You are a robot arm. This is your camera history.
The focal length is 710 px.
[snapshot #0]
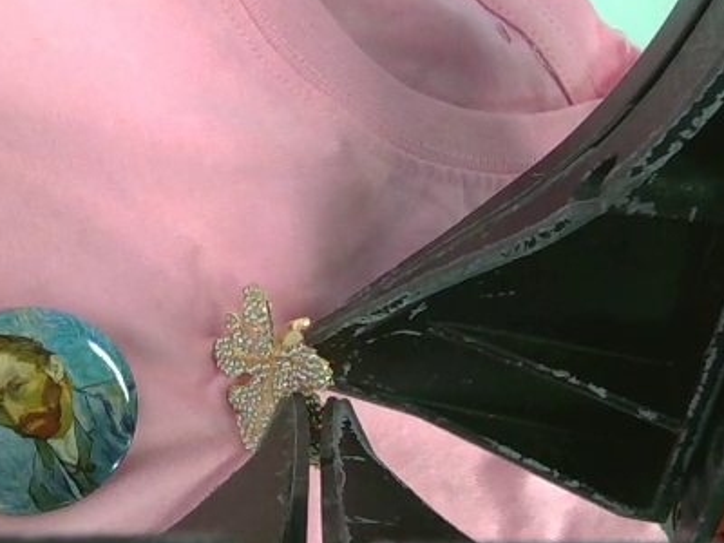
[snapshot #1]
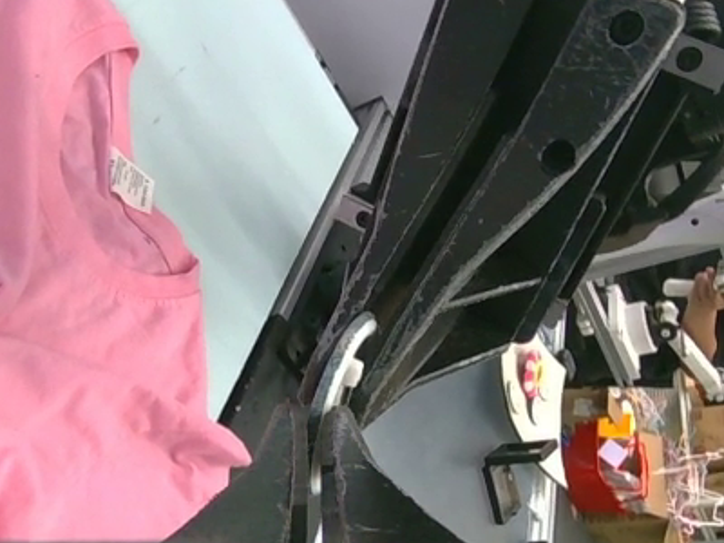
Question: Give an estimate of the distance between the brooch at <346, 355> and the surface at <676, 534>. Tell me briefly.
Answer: Somewhere around 3929 mm.

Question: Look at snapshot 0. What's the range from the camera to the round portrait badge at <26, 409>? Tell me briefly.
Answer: It's roughly 143 mm from the lens.

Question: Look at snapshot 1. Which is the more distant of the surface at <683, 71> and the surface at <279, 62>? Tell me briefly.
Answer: the surface at <279, 62>

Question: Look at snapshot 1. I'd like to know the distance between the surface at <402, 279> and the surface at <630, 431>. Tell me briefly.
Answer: 3680 mm or so.

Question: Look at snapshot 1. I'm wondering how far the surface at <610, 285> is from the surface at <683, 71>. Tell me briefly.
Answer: Roughly 1426 mm in a straight line.

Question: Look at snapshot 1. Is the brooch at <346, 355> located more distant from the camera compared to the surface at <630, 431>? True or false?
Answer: false

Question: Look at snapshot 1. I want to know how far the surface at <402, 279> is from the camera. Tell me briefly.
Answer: 170 mm or so.

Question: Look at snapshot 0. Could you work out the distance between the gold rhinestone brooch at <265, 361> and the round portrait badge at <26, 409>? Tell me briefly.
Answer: ~52 mm

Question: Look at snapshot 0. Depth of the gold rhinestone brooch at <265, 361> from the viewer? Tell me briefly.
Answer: I'd estimate 162 mm.

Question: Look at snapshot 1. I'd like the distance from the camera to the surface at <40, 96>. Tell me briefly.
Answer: It's roughly 405 mm from the lens.

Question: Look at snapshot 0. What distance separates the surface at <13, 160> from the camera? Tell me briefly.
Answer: Roughly 149 mm from the viewpoint.

